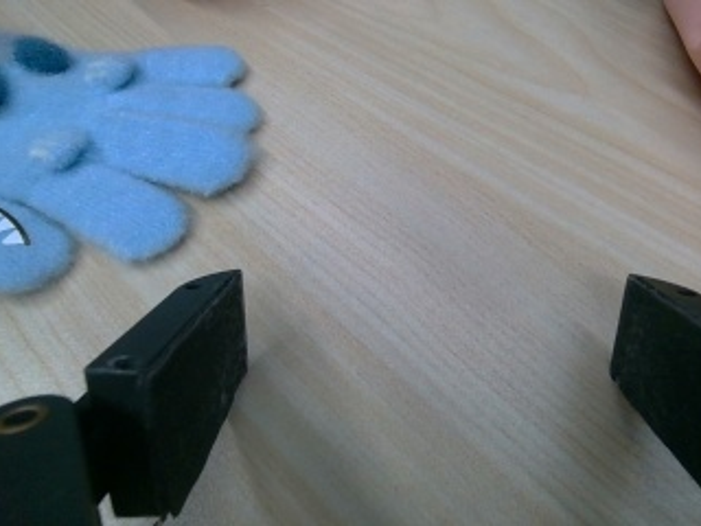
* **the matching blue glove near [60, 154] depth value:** 12 centimetres
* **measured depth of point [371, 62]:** 15 centimetres
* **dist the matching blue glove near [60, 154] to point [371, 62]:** 9 centimetres
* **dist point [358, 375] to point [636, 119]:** 11 centimetres
